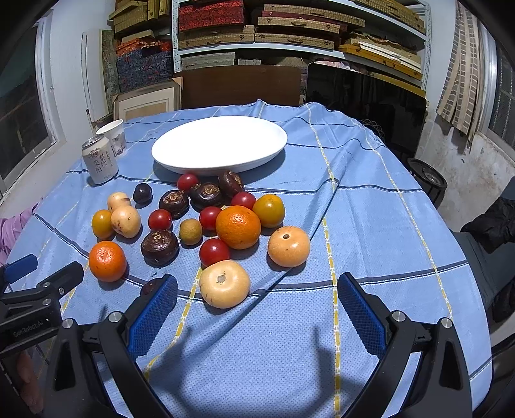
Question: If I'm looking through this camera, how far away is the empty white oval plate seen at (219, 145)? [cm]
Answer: 38 centimetres.

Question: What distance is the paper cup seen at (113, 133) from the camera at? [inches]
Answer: 13 inches.

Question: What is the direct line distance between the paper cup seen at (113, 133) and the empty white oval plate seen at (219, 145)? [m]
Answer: 0.25 metres.

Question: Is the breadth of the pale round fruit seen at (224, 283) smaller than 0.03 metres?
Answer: No.

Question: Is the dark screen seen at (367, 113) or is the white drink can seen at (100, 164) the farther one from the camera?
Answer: The dark screen.

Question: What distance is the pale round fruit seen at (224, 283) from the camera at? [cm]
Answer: 15 centimetres.

